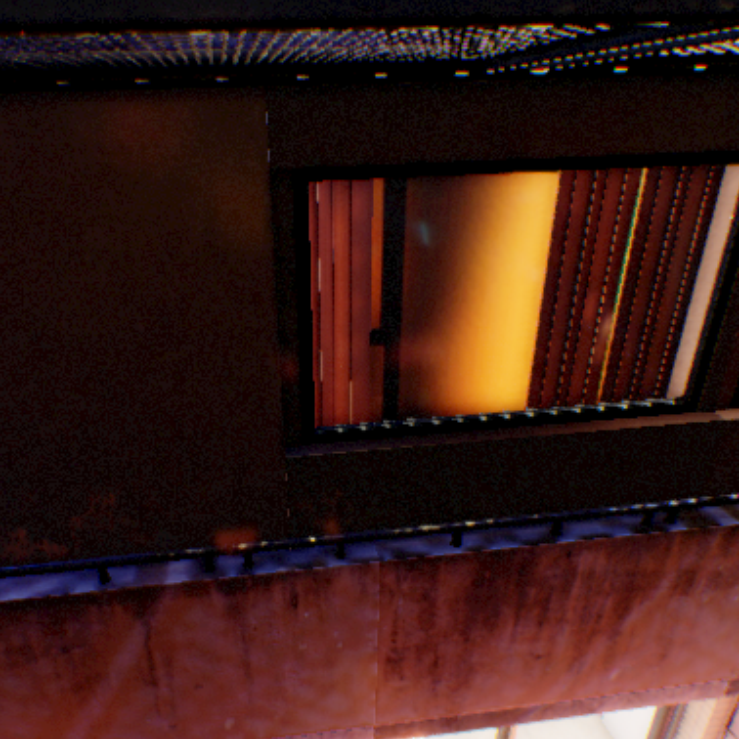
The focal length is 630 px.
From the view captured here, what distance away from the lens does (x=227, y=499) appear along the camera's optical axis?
12.7 ft

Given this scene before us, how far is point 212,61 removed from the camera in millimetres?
1766

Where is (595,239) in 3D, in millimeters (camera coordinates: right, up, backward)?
(1380, 762, -4206)

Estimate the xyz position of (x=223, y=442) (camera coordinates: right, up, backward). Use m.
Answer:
(-0.90, -0.47, -3.73)

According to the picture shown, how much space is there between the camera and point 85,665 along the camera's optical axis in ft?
8.22

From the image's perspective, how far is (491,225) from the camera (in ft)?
14.2

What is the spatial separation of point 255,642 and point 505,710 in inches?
58.0

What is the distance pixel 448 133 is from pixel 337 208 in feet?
2.39

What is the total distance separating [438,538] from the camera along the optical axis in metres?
2.81

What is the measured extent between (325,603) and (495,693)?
1137 mm

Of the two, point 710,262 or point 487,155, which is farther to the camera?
point 710,262

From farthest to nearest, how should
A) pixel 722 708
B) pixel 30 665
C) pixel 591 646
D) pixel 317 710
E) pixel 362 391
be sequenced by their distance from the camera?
pixel 722 708
pixel 362 391
pixel 591 646
pixel 317 710
pixel 30 665

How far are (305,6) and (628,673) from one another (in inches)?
136

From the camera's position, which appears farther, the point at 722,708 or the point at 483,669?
the point at 722,708

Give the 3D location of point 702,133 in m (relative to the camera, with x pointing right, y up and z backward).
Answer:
(1.75, 1.20, -3.74)

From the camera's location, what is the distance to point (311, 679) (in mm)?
2801

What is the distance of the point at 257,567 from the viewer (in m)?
2.56

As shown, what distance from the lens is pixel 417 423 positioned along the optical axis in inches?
163

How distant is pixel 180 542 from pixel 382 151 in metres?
2.62

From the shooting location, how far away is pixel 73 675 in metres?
2.51

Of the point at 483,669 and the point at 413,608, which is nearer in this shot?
the point at 413,608

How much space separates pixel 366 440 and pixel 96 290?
1855 mm

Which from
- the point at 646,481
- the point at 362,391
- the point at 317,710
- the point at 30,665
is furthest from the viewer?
the point at 646,481
